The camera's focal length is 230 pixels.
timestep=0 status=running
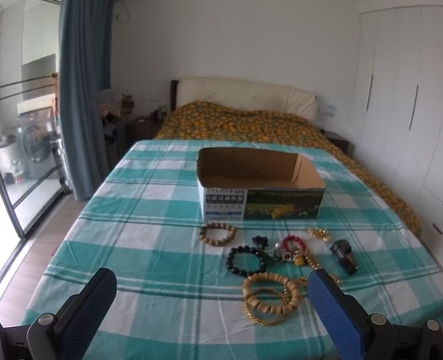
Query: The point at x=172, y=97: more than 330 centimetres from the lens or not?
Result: No
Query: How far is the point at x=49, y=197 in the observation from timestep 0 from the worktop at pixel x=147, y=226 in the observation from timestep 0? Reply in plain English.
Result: The distance separating the point at x=49, y=197 in the observation from timestep 0 and the worktop at pixel x=147, y=226 in the observation from timestep 0 is roughly 193.7 centimetres.
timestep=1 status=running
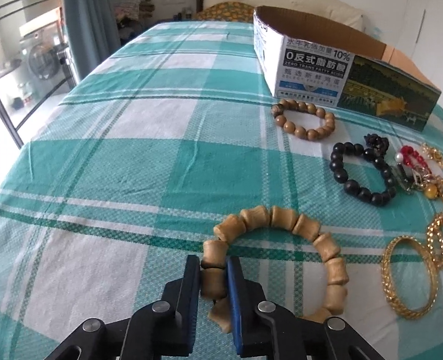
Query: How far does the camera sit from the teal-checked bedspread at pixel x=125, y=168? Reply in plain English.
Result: The depth at the teal-checked bedspread at pixel x=125, y=168 is 16.8 centimetres.
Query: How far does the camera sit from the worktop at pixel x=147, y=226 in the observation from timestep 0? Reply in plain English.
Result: The z-distance from the camera to the worktop at pixel x=147, y=226 in the observation from timestep 0 is 44.1 centimetres.
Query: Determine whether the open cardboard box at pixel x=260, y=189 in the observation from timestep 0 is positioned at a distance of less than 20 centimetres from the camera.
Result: No
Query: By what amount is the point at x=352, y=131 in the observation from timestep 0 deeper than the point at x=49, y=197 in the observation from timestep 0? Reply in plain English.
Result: Measured from the camera, the point at x=352, y=131 in the observation from timestep 0 sits behind the point at x=49, y=197 in the observation from timestep 0 by 101.7 centimetres.
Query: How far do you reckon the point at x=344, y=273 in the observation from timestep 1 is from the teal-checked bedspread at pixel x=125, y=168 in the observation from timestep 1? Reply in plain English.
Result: The actual distance between the point at x=344, y=273 in the observation from timestep 1 and the teal-checked bedspread at pixel x=125, y=168 in the observation from timestep 1 is close to 17.2 centimetres.
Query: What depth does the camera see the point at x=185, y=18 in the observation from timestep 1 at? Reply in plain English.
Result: The camera is separated from the point at x=185, y=18 in the observation from timestep 1 by 198.6 centimetres.
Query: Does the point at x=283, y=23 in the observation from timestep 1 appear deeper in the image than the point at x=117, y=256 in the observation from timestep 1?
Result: Yes
